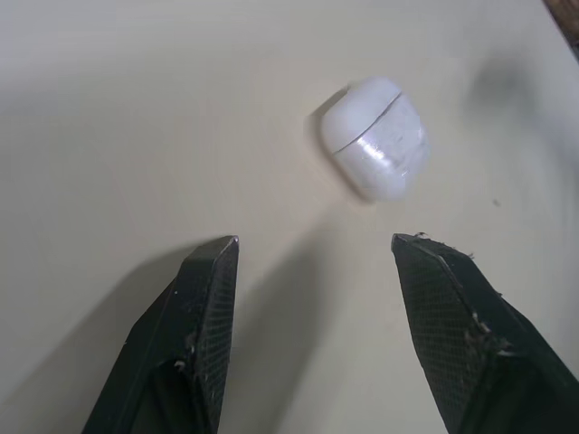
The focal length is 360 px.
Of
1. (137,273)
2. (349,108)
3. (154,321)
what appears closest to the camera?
(154,321)

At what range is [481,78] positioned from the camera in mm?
253

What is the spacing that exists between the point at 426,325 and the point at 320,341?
3.7cm

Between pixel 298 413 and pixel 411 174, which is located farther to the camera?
pixel 411 174

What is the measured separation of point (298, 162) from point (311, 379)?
0.239 feet

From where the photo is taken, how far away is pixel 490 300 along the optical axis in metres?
0.064

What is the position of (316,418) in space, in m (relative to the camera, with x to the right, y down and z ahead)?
(0.008, 0.057, 0.099)

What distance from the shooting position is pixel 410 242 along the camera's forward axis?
0.313 feet

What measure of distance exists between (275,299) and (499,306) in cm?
6.0

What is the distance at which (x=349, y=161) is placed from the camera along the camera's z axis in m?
0.133

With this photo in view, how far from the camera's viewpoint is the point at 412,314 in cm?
9.0

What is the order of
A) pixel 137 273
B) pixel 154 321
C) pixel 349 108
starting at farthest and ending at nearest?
pixel 349 108 > pixel 137 273 > pixel 154 321

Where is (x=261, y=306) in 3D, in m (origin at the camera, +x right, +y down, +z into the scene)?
(-0.008, 0.026, 0.102)

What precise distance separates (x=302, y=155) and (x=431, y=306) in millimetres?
74

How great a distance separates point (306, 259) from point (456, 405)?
60 mm

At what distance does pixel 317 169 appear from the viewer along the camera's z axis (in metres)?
0.134

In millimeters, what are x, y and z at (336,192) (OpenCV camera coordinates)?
(18, -9, 136)

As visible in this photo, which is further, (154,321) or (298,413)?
(298,413)

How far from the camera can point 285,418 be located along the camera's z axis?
0.308ft

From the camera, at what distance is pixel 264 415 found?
91 mm

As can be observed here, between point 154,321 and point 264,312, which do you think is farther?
point 264,312

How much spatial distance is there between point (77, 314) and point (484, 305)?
0.280 feet

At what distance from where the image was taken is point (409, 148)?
0.139 meters
